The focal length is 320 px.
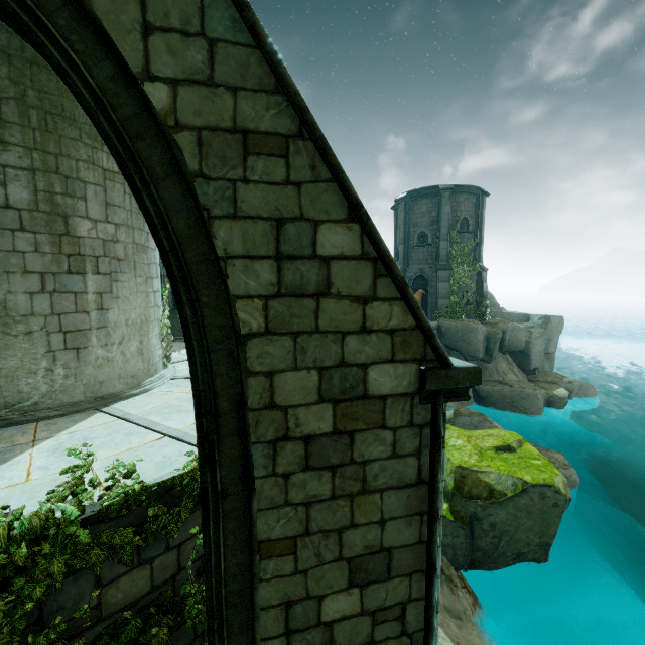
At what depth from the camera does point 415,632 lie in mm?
3193

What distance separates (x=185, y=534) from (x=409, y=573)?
9.25 ft

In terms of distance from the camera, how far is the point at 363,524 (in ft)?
9.64

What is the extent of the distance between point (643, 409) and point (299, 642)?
181 ft

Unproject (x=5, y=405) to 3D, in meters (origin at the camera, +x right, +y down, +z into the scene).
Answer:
(-6.01, 1.58, 6.11)

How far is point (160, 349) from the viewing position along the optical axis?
361 inches

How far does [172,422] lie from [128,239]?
4.54m

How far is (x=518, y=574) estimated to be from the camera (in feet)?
31.4

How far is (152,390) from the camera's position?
8.05 meters

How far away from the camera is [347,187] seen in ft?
8.38

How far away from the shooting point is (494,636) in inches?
283

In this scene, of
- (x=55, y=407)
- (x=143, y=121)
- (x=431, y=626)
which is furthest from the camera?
(x=55, y=407)

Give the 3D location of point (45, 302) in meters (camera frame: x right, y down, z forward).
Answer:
(-5.44, -0.39, 6.34)

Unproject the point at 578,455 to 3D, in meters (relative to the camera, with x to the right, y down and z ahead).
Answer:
(16.39, 8.47, 20.61)

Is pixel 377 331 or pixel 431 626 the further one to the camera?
pixel 431 626

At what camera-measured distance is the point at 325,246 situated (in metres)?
2.60

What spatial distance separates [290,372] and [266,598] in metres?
2.00

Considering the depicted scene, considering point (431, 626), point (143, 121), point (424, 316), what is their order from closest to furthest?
point (143, 121) < point (424, 316) < point (431, 626)

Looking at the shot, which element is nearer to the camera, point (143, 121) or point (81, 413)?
point (143, 121)

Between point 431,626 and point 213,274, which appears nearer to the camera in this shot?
point 213,274

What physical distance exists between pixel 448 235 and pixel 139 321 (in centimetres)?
2143

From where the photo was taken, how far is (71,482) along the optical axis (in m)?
3.62

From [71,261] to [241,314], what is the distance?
618cm
